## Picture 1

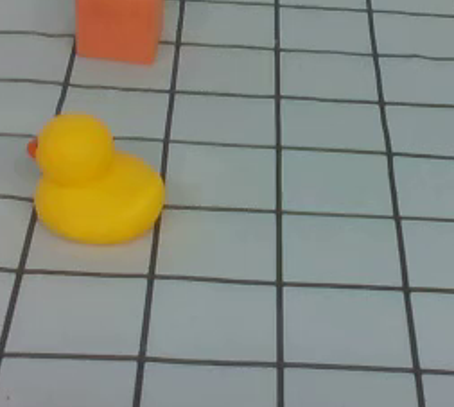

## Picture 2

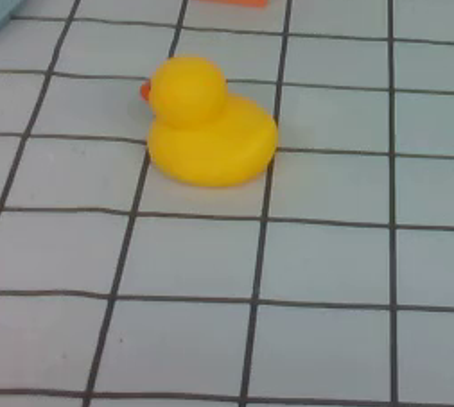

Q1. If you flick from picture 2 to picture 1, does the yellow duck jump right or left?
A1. left

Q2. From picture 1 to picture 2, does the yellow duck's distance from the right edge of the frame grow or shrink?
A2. shrink

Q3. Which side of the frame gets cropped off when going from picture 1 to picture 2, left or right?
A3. right

